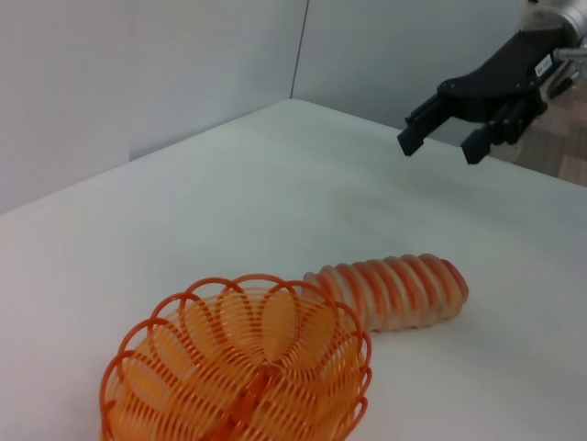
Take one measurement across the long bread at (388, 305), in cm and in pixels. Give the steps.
Physical size ≈ 5.5 cm
Endpoints: (383, 259), (391, 331)
Apparent size = sqrt((391 - 383)^2 + (331 - 259)^2) = 72 px
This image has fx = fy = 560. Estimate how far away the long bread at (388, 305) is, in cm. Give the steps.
Distance = focal length * physical size / apparent size = 560 * 5.5 / 72 = 42.8 cm
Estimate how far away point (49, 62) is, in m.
0.456
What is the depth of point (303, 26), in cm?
84.6
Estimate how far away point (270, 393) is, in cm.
33.3
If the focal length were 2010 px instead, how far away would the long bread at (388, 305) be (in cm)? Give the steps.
Distance = focal length * physical size / apparent size = 2010 * 5.5 / 72 = 153.5 cm
